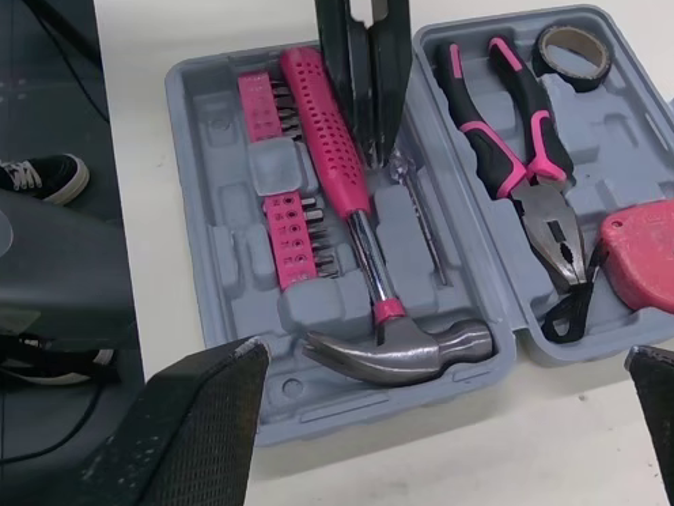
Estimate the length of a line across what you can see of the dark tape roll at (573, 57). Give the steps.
True size ~ 4.2 cm
Edge pixels: (537, 41), (607, 73)
Size in pixels = sqrt((607 - 537)**2 + (73 - 41)**2) = 77 px
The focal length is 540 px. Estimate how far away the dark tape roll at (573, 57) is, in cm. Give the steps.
Depth = focal length * true size / size in pixels = 540 * 4.2 / 77 = 29.5 cm
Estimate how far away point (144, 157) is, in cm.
26.3
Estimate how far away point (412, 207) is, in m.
0.243
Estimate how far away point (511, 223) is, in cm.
24.3
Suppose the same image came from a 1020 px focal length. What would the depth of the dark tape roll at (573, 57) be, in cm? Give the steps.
Depth = focal length * true size / size in pixels = 1020 * 4.2 / 77 = 55.6 cm
